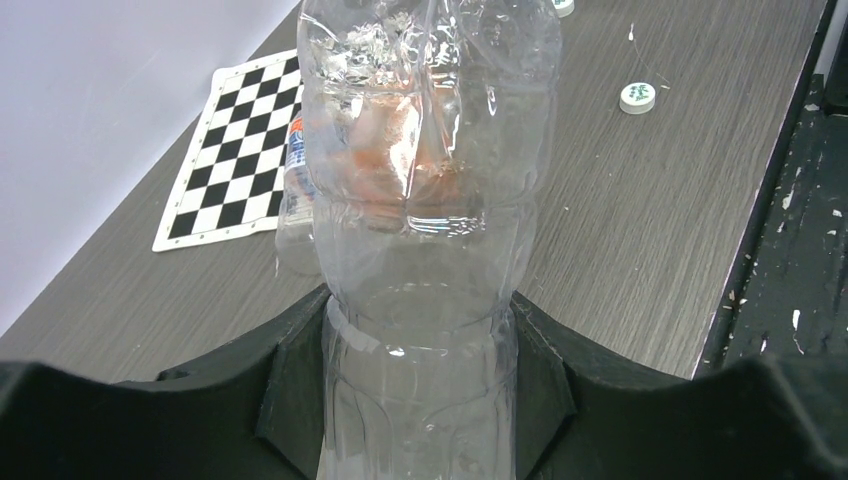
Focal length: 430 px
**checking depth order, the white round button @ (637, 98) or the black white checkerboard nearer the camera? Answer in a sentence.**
Of the white round button @ (637, 98) and the black white checkerboard, nearest the camera position is the white round button.

